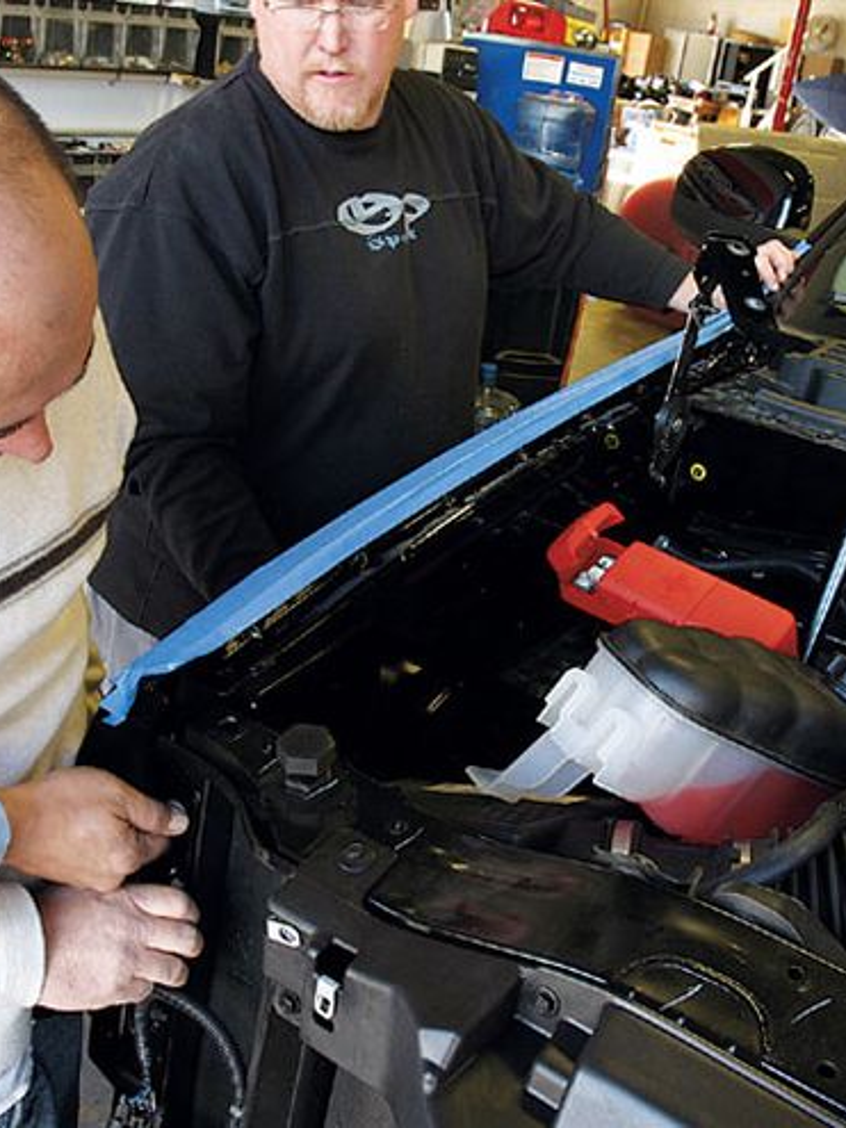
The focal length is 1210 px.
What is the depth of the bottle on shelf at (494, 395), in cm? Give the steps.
Endpoints: (485, 361), (485, 429)
Actual size ≈ 24.9 cm
Apparent size = 429 - 361 = 68 px
Distance = focal length * actual size / apparent size = 1210 * 24.9 / 68 = 443.1 cm
